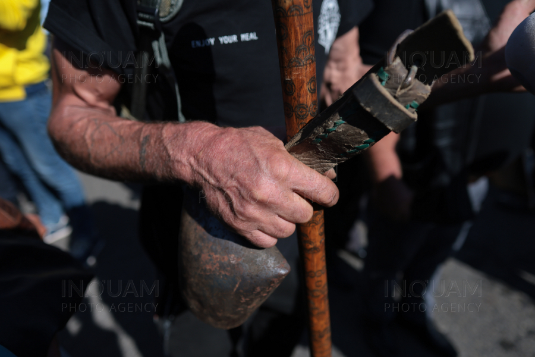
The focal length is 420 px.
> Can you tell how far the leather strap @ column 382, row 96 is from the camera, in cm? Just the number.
44
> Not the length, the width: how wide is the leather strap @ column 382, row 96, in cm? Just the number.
7
